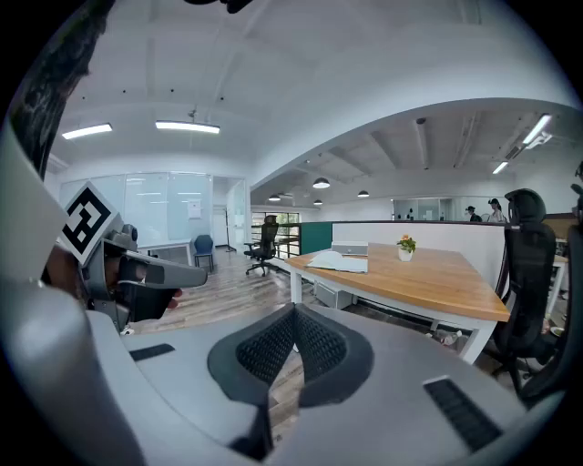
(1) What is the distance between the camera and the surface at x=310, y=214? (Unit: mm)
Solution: 6499 mm or so.
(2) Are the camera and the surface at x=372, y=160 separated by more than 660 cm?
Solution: no
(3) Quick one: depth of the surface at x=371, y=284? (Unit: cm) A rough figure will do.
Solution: The camera is 46 cm from the surface at x=371, y=284.
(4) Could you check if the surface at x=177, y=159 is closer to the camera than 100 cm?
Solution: no
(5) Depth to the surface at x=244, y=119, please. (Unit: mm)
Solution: Roughly 2601 mm from the viewpoint.
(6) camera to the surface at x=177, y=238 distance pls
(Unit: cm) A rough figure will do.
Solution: 275 cm from the camera.
